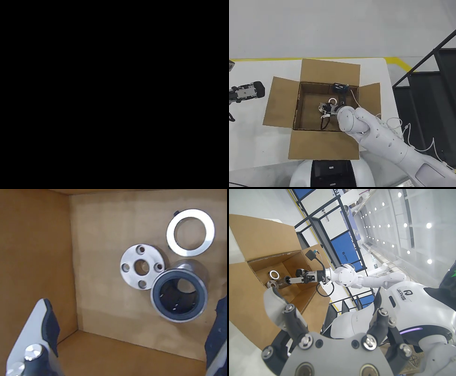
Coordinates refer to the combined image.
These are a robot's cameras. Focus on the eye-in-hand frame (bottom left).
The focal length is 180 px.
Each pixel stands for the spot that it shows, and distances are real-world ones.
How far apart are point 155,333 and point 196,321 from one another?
0.064 m

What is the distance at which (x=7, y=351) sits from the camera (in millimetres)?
218

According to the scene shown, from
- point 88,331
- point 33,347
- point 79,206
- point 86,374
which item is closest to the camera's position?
point 33,347

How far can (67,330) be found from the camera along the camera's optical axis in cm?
30.5

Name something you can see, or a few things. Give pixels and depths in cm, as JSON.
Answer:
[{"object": "upright sleeve", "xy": [179, 298], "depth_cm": 17.7}]

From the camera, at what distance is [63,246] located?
0.279m

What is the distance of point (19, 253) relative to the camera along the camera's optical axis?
22.0 centimetres

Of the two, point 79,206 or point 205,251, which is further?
point 79,206

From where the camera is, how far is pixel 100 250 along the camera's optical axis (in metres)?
0.267

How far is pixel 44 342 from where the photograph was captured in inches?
3.47

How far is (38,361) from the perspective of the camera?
0.078m

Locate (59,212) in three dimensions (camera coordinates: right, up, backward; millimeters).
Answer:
(-77, 99, -265)

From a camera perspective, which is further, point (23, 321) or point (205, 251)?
point (23, 321)

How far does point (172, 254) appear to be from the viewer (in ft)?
0.692

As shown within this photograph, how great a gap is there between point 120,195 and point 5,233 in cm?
13.9

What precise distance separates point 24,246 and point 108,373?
0.609 feet

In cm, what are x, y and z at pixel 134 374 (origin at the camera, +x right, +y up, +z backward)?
(2.4, -11.6, -21.8)

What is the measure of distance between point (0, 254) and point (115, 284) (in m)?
0.140
